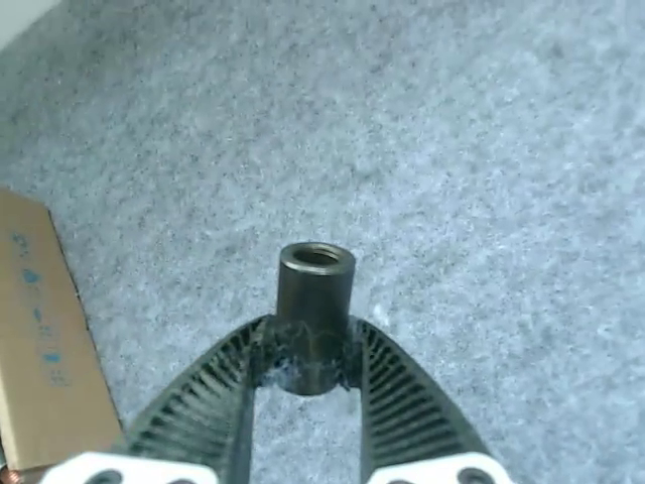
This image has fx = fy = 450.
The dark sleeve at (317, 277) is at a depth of 4.1 inches.
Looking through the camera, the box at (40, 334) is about 7.8 inches away.
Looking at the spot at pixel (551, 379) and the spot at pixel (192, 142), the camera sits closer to the spot at pixel (551, 379).
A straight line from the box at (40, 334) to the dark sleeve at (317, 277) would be 6.3 inches long.
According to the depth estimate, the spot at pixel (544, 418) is 6.0 inches from the camera.
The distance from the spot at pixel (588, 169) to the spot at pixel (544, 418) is 3.6 inches.
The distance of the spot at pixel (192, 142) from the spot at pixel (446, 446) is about 8.1 inches.
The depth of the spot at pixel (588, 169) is 6.7 inches.
